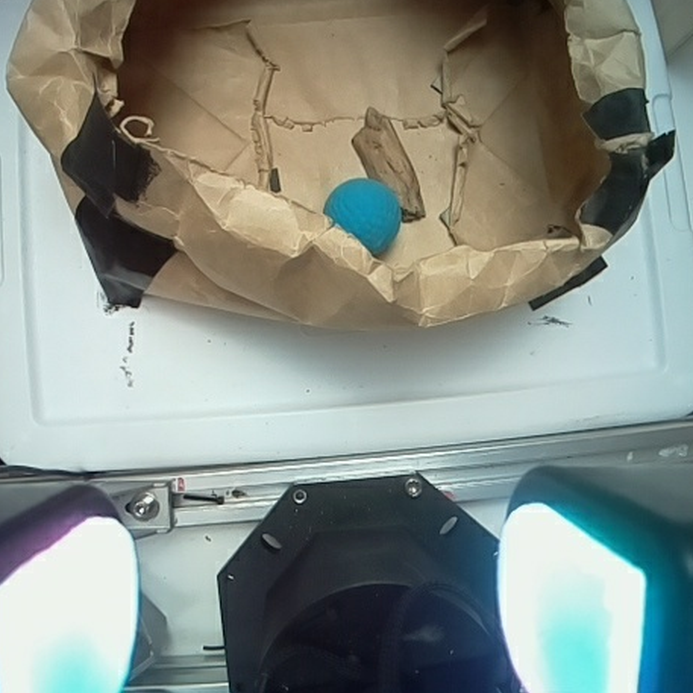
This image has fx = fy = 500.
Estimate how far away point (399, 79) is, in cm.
29.3
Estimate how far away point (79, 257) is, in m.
0.281
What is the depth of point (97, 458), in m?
0.276
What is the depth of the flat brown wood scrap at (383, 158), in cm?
29.6
